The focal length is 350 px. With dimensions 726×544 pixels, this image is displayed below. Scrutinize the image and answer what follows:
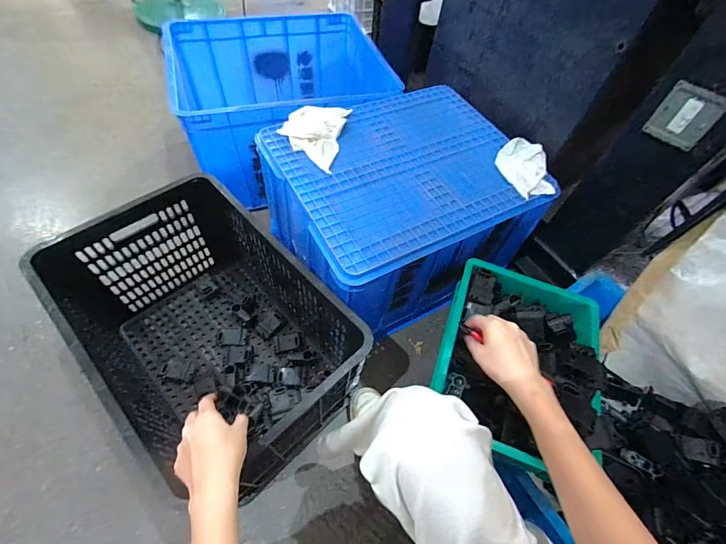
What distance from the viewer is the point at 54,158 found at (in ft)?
3.79

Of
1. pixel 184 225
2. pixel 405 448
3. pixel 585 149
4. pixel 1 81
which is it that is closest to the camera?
pixel 405 448

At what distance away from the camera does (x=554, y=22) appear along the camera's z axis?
0.71m

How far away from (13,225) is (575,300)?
1.46 metres

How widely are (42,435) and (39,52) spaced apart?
1639 millimetres

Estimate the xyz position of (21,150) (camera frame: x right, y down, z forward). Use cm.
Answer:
(-110.4, -39.2, 115.4)

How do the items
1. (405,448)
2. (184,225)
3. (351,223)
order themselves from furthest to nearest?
1. (184,225)
2. (351,223)
3. (405,448)

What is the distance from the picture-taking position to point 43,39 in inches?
62.46

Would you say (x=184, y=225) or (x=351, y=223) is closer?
(x=351, y=223)

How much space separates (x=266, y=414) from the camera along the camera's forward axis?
0.77 m

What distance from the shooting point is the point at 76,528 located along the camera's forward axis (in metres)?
0.66

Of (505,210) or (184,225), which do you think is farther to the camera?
(184,225)

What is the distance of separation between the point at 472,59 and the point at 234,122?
638 millimetres

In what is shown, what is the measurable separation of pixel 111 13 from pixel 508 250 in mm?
2099

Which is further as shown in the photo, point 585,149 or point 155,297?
point 155,297

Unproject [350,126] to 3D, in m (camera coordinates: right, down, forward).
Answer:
(-0.029, -0.342, 0.829)

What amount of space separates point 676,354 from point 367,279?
64.4cm

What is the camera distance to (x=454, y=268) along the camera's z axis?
2.604 ft

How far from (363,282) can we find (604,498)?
41.8 cm

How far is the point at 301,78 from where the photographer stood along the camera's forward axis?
125.7cm

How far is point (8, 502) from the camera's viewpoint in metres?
0.67

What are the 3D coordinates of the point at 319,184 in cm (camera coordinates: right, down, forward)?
(-9.0, -17.9, 72.6)

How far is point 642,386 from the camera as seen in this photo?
0.77 meters
